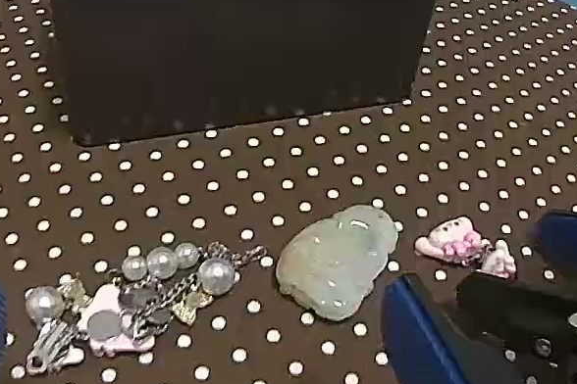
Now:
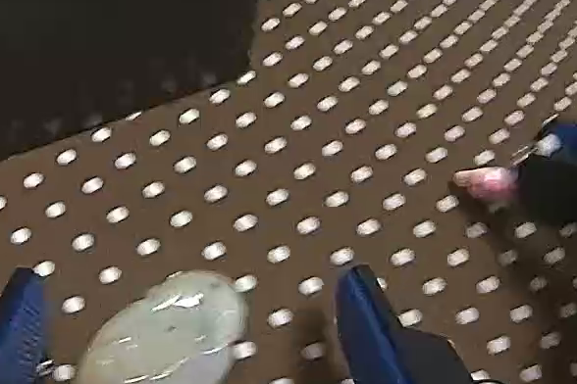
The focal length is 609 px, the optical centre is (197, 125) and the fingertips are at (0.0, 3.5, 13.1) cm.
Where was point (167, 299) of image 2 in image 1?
[347, 219]
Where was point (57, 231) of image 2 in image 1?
[268, 175]
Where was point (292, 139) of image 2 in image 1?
[438, 146]
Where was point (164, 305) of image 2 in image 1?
[345, 223]
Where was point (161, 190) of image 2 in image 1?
[344, 162]
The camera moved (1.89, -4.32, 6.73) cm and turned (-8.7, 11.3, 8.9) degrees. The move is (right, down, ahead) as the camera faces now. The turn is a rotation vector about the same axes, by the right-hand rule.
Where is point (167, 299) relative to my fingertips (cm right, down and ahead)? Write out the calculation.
Same point in image 1: (347, 219)
Lens distortion: small
Without the rotation = (347, 219) rotated by (8.7, -11.3, -8.9) degrees = (229, 110)
Parallax in y = 110 - 299 = -189 px
Pixels from centre = 110 - 125 = -15 px
Depth = (focal length * move down - pixels from centre * move ahead) / parallax = (609 * (-4.32) - (-15) * 6.73) / (-189) = (-2630.88 - (-100.95)) / (-189) = -2529.93 / (-189) = 13.4 cm
Right of the camera = (x - centre x) * depth / focal length = (167 - 197) * 13.4 / 609 = -0.7 cm
Down from the camera = (y - centre y) * depth / focal length = (299 - 125) * 13.4 / 609 = 3.8 cm
Offset = (right, down, depth) - fingertips = (-0.7, 3.8, 13.4) - (0.0, 3.5, 13.1) = (-0.7, 0.3, 0.3) cm
Between the fingers? yes
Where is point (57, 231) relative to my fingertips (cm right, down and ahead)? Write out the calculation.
Same point in image 1: (268, 175)
Lens distortion: small
Without the rotation = (268, 175) rotated by (8.7, -11.3, -8.9) degrees = (147, 80)
Parallax in y = 80 - 231 = -151 px
Pixels from centre = 80 - 125 = -45 px
Depth = (focal length * move down - pixels from centre * move ahead) / parallax = (609 * (-4.32) - (-45) * 6.73) / (-151) = (-2630.88 - (-302.85)) / (-151) = -2328.03 / (-151) = 15.4 cm
Right of the camera = (x - centre x) * depth / focal length = (57 - 197) * 15.4 / 609 = -3.5 cm
Down from the camera = (y - centre y) * depth / focal length = (231 - 125) * 15.4 / 609 = 2.7 cm
Offset = (right, down, depth) - fingertips = (-3.5, 2.7, 15.4) - (0.0, 3.5, 13.1) = (-3.5, -0.8, 2.3) cm
Between the fingers? no
